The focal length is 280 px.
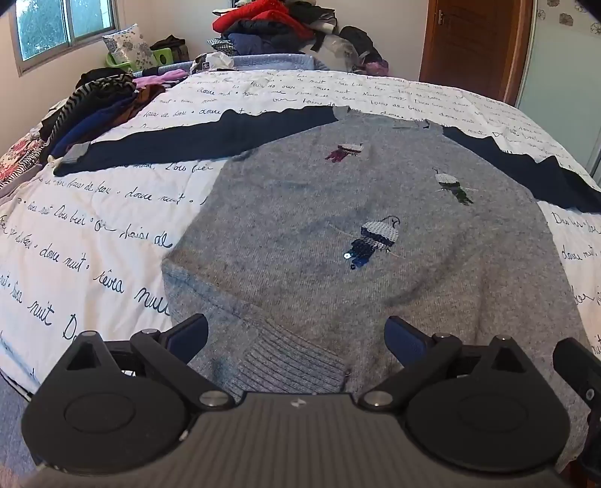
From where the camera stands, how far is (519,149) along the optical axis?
0.404 m

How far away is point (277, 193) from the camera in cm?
28.8

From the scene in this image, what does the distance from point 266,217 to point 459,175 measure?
266 mm

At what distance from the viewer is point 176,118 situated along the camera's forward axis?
18.85 inches

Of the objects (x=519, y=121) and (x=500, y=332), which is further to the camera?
(x=519, y=121)

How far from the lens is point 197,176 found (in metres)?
0.332

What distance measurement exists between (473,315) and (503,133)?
52.3cm

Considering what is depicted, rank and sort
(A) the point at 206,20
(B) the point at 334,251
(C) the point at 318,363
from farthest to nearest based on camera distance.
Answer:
(A) the point at 206,20
(B) the point at 334,251
(C) the point at 318,363

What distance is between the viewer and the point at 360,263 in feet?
0.744

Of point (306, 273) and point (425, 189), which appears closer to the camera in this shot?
point (306, 273)

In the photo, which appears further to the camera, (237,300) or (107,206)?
(107,206)

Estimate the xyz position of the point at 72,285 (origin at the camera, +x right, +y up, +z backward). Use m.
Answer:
(-0.221, -0.032, -0.209)

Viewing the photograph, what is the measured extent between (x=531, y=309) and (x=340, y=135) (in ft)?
1.117

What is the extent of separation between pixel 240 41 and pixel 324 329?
6.435 ft

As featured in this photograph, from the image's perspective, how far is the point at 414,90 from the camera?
61.0cm

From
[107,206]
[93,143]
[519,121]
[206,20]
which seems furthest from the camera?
[206,20]

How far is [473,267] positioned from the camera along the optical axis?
0.208 meters

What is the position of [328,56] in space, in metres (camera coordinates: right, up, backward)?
(0.231, 1.423, -1.665)

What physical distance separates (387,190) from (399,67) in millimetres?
2439

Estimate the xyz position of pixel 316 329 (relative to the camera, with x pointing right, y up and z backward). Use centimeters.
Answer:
(1.3, -5.1, -18.1)

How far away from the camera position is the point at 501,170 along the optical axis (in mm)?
338

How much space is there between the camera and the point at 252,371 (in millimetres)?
158

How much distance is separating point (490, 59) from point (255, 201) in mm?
2746
